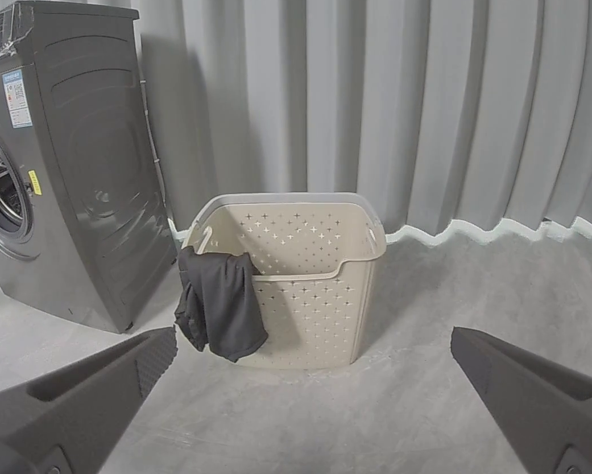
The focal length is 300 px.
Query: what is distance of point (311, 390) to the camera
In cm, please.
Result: Looking through the camera, point (311, 390) is about 66.4 cm away.
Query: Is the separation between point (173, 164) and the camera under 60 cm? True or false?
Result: False
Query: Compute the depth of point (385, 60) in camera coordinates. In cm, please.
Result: Measured from the camera, point (385, 60) is 78.5 cm away.
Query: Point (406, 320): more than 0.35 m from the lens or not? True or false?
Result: True
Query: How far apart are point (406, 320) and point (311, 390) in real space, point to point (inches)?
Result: The Euclidean distance from point (406, 320) to point (311, 390) measures 13.2 in.
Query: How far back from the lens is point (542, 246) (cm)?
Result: From the lens, point (542, 246) is about 100.9 cm away.
